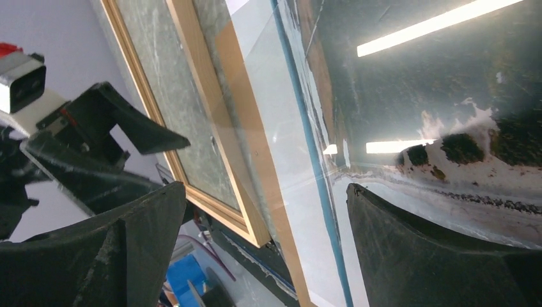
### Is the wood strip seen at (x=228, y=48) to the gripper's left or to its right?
Left.

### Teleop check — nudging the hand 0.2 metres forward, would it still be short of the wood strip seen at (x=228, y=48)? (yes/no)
No.

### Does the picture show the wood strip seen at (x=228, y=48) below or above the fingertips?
Above.

